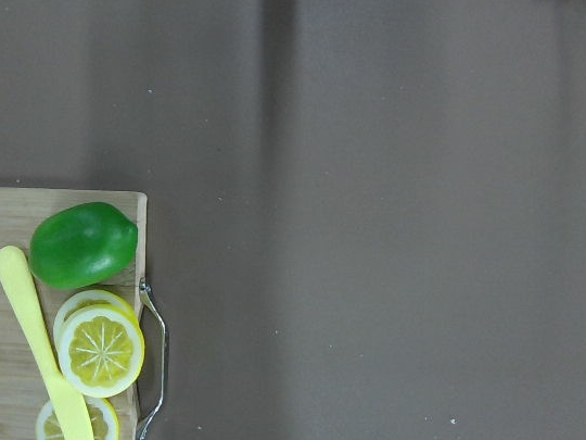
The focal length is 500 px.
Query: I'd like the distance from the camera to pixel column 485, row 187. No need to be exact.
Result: approximately 34 centimetres
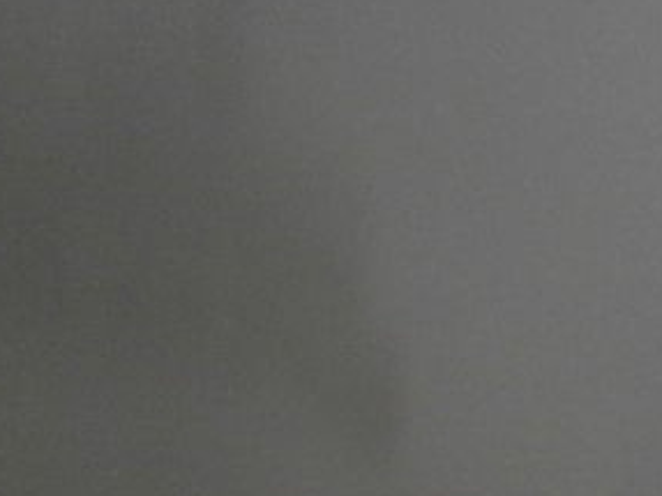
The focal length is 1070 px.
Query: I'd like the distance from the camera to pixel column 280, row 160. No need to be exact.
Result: approximately 23 centimetres
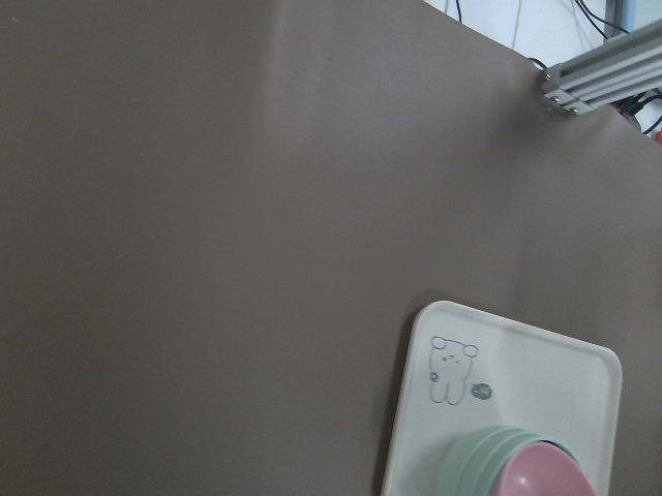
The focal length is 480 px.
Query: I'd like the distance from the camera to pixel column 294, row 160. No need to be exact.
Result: approximately 42 centimetres
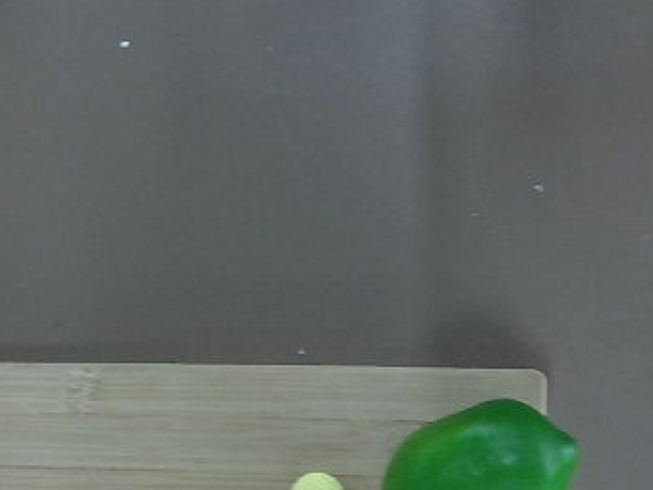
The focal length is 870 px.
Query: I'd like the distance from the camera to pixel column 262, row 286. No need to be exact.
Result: approximately 36 centimetres
